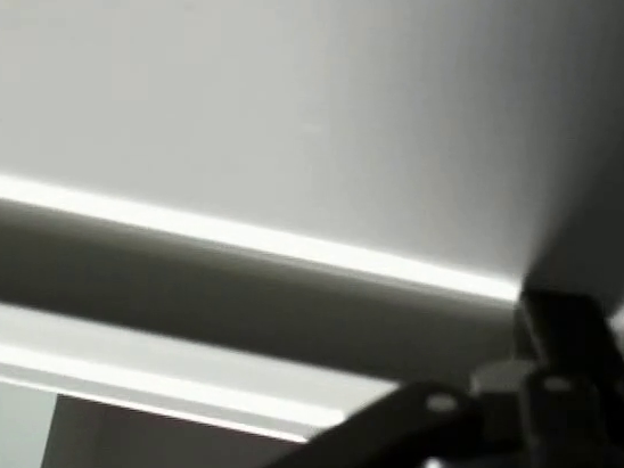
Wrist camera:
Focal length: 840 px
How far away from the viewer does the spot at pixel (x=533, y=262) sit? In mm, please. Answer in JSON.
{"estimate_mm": 164}

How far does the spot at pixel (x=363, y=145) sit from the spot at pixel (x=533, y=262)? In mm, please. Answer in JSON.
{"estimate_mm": 41}

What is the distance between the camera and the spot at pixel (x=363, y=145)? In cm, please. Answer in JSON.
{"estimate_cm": 16.6}

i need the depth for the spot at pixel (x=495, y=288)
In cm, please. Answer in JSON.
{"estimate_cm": 16.5}

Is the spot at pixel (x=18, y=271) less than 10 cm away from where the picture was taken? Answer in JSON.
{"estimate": false}

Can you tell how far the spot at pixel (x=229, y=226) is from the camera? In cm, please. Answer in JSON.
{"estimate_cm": 16.9}

